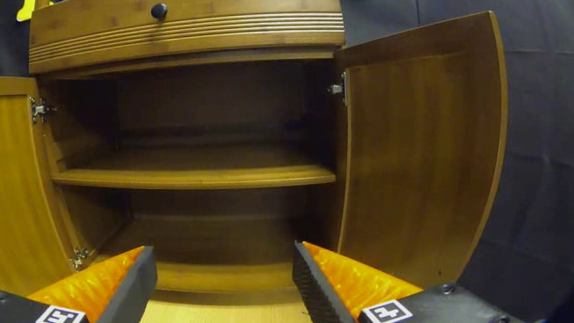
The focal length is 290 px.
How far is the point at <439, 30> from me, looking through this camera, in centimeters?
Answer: ~20 cm
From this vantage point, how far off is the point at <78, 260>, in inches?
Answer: ~19 in
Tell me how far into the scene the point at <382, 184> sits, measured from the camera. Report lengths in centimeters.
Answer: ~35 cm
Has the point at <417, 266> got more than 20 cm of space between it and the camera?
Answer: Yep
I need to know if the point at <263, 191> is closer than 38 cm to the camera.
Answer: Nope
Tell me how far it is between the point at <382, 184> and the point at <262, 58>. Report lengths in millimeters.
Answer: ~274 mm
